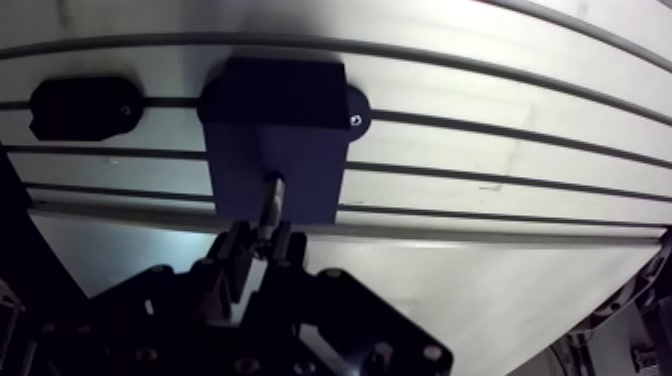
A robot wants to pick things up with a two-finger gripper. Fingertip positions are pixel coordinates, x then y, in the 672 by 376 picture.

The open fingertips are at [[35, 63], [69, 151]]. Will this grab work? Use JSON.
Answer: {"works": true}

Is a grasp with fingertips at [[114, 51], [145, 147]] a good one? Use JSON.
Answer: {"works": false, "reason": "slips"}

